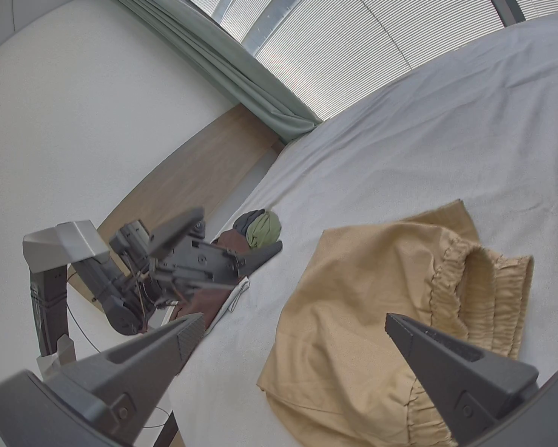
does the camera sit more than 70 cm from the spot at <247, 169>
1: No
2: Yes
2
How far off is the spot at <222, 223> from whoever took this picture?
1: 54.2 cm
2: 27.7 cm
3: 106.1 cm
3
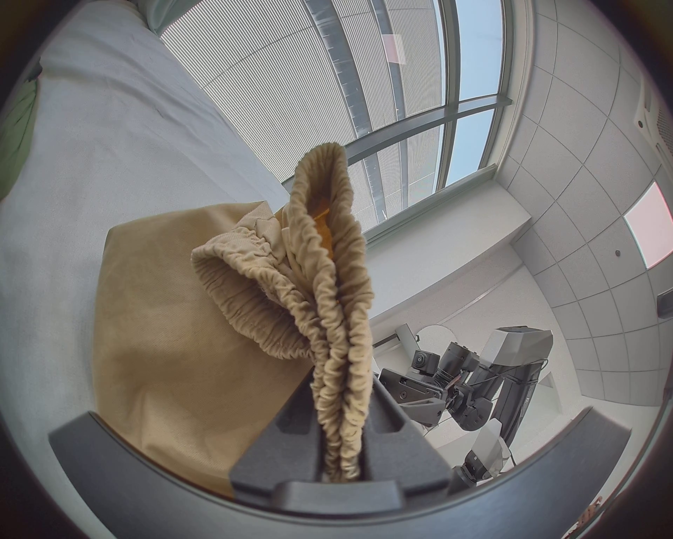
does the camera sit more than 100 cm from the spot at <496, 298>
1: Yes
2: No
1
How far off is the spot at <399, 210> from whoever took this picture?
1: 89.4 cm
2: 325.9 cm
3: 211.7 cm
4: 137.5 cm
3
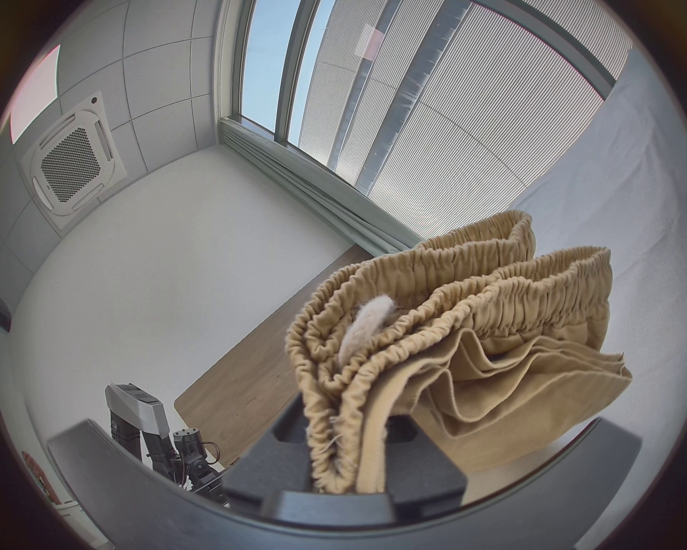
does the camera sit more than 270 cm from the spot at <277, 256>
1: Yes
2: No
2
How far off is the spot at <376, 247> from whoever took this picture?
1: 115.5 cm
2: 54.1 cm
1
